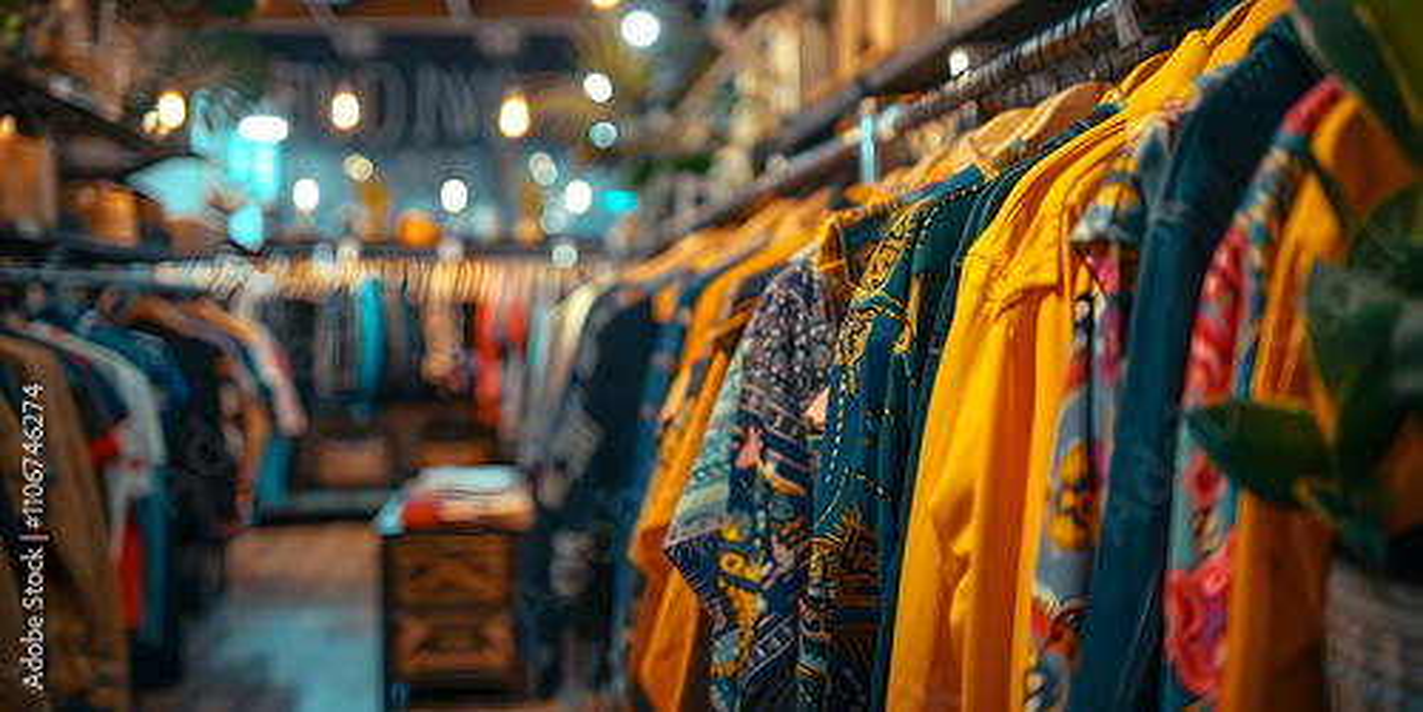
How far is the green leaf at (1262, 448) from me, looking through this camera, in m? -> 1.063 m.
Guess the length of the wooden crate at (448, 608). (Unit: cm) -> 63.4 cm.
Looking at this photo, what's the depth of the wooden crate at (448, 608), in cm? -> 360.8 cm.
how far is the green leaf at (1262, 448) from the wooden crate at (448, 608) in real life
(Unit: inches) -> 116.2 in.
